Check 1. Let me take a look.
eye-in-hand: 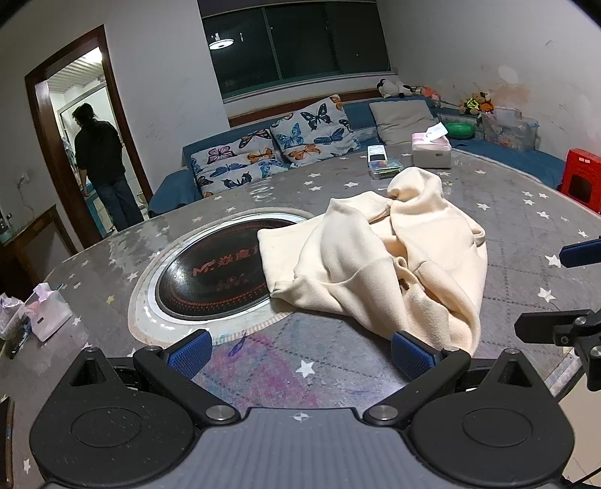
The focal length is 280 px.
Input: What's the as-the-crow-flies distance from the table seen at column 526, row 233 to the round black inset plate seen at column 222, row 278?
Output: 42.4 cm
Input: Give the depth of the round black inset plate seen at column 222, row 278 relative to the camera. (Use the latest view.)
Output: 36.3 cm
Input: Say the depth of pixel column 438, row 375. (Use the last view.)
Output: 7.6 cm
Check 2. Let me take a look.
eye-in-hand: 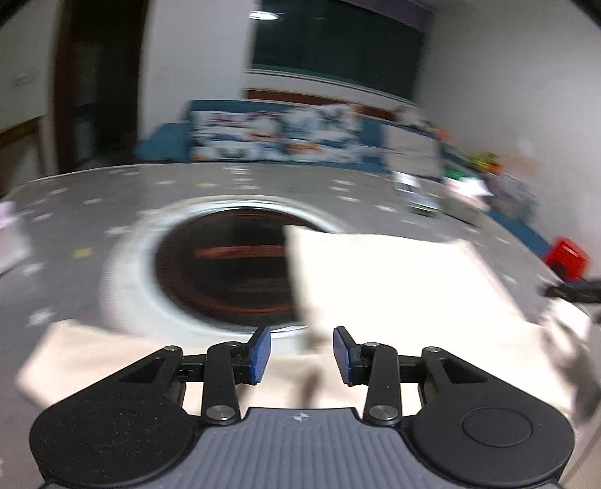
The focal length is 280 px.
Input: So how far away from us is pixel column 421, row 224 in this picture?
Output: 46.9 cm
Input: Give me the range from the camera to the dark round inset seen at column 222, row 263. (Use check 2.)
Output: 30.0 cm
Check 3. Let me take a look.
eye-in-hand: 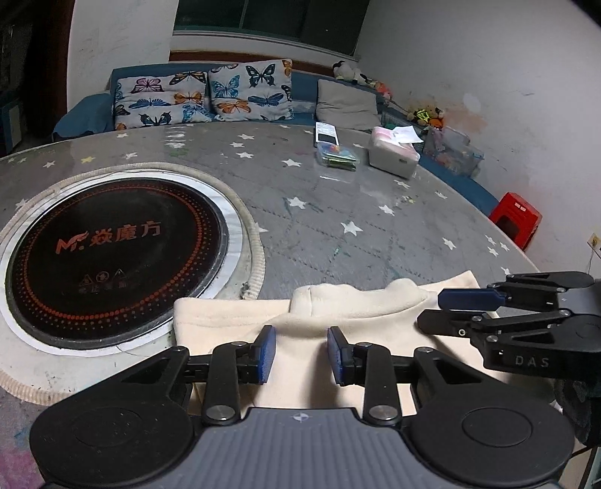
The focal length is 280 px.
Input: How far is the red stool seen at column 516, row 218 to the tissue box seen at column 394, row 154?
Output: 151.2 cm
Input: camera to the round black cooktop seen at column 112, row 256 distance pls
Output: 20.6 cm
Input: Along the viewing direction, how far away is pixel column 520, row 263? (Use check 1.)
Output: 25.3 cm
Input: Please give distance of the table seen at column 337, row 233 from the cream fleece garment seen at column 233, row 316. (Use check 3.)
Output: 15.6 cm
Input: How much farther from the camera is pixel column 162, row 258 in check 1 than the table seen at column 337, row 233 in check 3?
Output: 16.2 cm
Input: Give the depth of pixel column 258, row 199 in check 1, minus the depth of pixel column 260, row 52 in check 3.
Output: -141.5 cm
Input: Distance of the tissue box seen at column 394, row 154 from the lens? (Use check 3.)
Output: 45.7 cm
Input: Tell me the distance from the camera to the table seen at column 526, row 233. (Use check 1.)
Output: 29.0 cm
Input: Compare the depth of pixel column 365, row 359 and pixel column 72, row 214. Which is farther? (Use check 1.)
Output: Pixel column 72, row 214
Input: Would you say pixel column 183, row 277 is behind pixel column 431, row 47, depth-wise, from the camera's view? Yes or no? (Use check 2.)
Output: No
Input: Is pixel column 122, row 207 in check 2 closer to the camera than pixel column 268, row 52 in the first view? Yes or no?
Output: Yes
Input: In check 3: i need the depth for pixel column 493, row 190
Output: 175.3 cm
